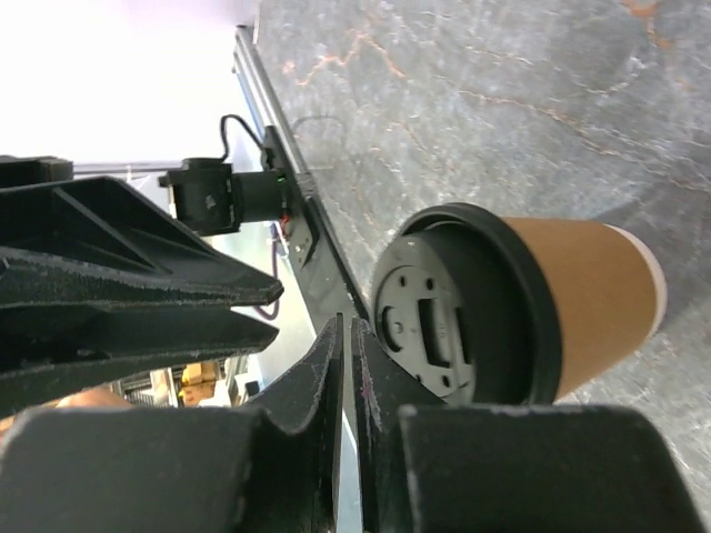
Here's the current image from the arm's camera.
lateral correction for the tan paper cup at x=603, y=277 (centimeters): right by 8.9
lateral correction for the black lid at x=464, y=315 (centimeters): right by 3.5
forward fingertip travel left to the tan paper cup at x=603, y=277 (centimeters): 1.3
